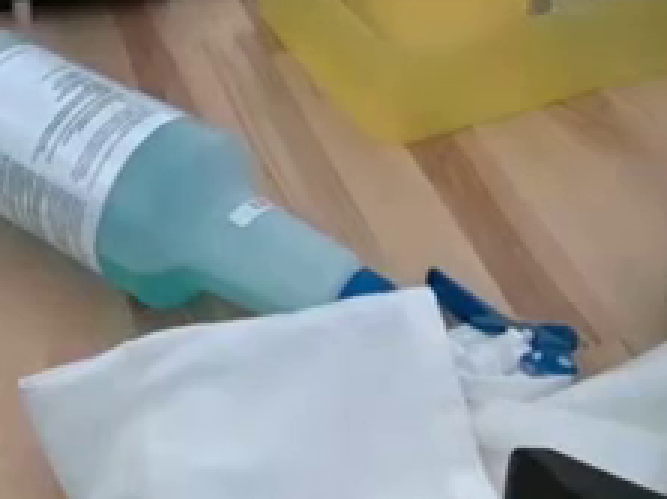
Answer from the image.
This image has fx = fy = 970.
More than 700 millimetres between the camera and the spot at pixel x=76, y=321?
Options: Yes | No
No

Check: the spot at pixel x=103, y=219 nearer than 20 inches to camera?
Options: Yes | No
Yes

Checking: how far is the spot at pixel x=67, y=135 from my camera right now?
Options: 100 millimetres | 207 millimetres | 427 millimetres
427 millimetres

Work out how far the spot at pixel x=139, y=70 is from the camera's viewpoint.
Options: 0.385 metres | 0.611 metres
0.611 metres

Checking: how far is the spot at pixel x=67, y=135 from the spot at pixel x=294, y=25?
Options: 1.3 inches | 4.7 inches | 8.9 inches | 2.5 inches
8.9 inches

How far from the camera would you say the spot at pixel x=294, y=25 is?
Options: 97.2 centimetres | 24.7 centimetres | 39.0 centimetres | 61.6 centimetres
61.6 centimetres

